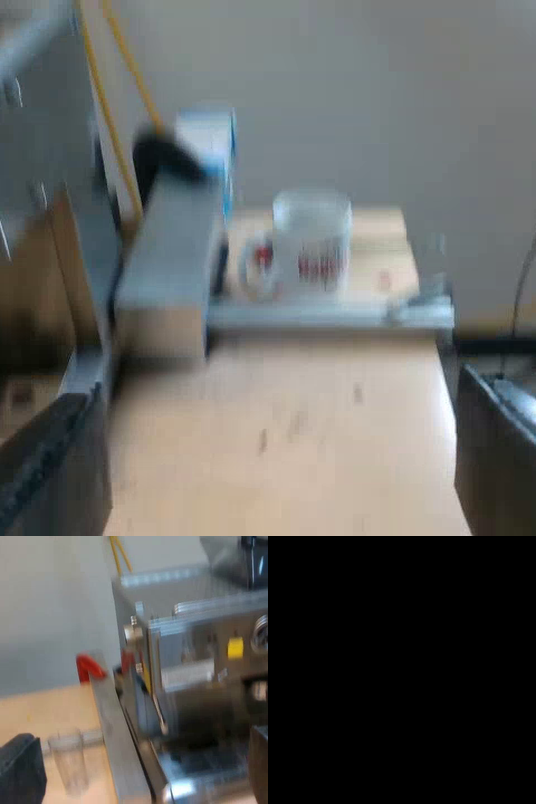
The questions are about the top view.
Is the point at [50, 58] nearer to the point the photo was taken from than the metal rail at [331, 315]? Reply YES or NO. YES
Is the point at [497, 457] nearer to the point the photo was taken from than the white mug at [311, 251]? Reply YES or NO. YES
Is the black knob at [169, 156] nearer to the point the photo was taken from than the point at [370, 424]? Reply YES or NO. NO
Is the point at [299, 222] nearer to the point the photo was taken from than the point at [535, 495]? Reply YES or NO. NO
